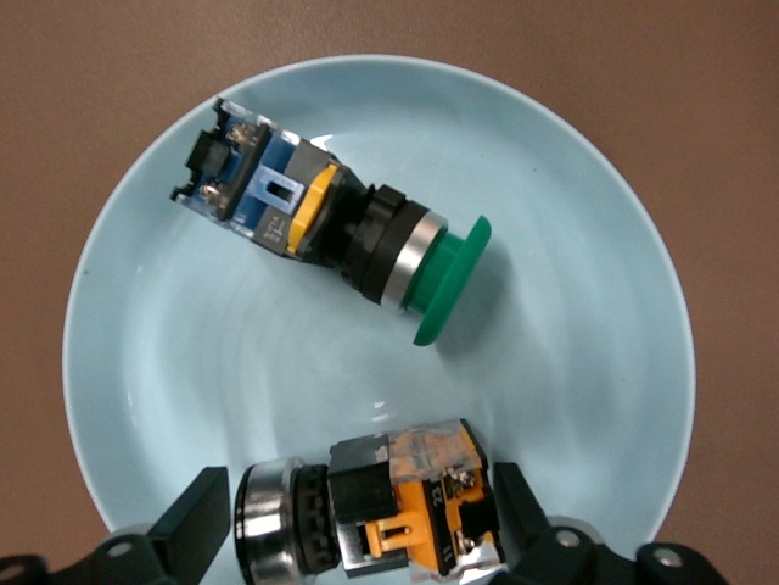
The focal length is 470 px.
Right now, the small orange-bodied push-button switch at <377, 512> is 48 millimetres from the gripper tips.
